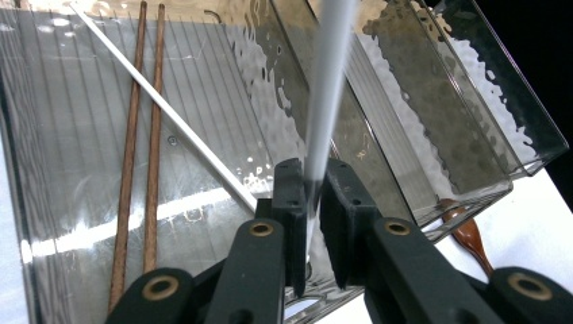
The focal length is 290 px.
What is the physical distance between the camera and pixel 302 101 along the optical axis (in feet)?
0.656

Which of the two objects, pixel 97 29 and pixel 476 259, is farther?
pixel 476 259

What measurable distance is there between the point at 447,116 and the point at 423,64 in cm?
6.3

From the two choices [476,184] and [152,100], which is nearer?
[152,100]

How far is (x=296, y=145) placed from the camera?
21.4cm

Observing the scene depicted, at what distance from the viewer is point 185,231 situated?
19.4cm

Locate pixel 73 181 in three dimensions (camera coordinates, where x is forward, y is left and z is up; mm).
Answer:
(174, 128, -12)

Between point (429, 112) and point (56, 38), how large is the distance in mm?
338

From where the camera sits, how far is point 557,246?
0.425m

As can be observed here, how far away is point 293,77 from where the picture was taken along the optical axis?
20.3 cm

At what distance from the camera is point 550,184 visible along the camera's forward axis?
488 mm

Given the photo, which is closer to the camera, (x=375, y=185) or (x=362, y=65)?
(x=375, y=185)

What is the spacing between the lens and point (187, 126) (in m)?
0.210

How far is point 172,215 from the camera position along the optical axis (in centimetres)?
19.4

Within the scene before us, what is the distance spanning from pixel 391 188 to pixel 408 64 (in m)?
0.195

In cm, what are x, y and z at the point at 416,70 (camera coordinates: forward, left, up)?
(32.2, -14.4, 10.1)

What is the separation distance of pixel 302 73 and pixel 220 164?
0.282ft
